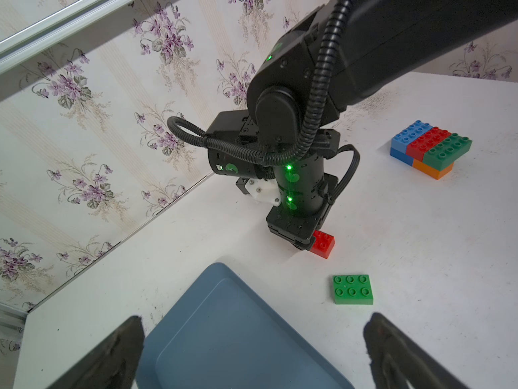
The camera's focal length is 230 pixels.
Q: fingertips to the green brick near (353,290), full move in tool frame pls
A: 13.2 cm right, 15.5 cm down, 15.7 cm forward
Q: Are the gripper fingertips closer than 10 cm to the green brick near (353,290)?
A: no
